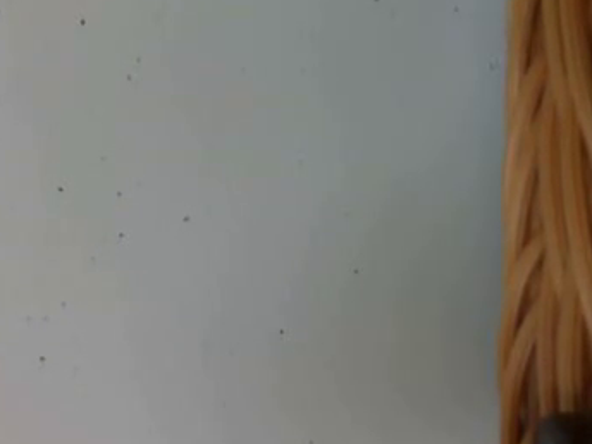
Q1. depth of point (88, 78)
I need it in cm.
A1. 20.5 centimeters

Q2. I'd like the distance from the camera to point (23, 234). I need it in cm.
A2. 19.7 centimeters

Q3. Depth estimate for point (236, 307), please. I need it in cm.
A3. 21.9 centimeters

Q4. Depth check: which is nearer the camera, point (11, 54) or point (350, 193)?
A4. Point (11, 54)

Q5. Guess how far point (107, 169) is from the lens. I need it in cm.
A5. 20.6 centimeters

